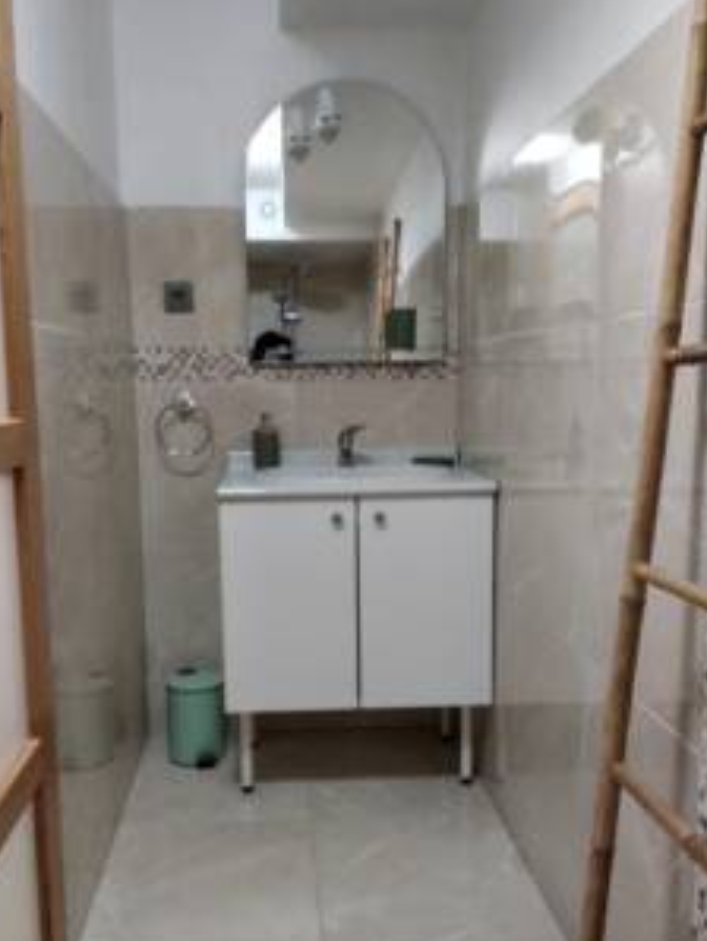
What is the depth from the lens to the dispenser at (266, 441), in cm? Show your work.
Opposite edges: (265, 412), (265, 469)
Physical size across the view ≈ 16.5 cm
Size in pixels = 469 − 412 = 57 px
Focal length ≈ 830 px
Depth = focal length × physical size / size in pixels = 830 × 16.5 / 57 = 240.3 cm
